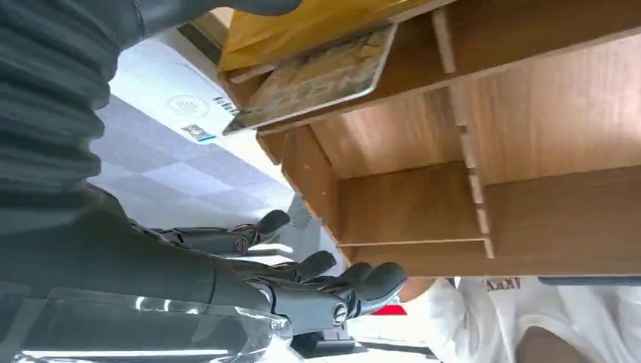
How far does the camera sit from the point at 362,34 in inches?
5.35

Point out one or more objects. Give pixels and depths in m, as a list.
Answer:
- card [317, 78]: 0.120 m

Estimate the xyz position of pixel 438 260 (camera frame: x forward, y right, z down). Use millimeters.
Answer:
(240, 86, 56)

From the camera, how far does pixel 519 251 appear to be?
215 millimetres

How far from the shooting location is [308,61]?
14.4 cm

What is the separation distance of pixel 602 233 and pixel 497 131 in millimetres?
87

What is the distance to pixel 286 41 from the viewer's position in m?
0.152

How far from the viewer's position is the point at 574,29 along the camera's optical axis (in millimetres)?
122

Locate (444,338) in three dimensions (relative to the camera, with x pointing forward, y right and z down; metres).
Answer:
(0.687, 0.262, 0.327)

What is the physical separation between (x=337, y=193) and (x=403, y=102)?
0.306 feet

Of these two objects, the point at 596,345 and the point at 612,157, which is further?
the point at 596,345

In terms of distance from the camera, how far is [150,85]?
239mm

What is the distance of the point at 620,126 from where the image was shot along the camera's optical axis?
0.189 meters

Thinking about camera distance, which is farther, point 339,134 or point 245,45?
point 339,134

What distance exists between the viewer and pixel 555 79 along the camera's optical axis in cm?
17.8

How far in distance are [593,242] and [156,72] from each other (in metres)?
0.303

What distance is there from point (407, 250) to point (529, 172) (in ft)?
0.336

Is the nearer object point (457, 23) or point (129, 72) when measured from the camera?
point (457, 23)
